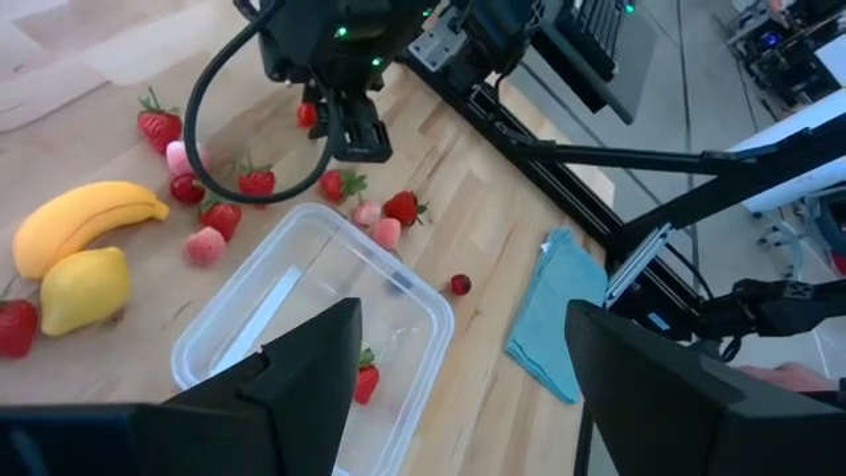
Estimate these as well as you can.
Going by the photo, to move the small red berry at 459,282 to where the red strawberry at 160,123 is, would you go right or left?
Answer:
left
In the displayed image, does the red strawberry at 160,123 lie down or up relative to the small red berry?
Answer:
up
Would the gripper's fingertips be short of the small red berry after a 0.6 m push forward? Write 1 for yes and 0 for no.
Answer:
0
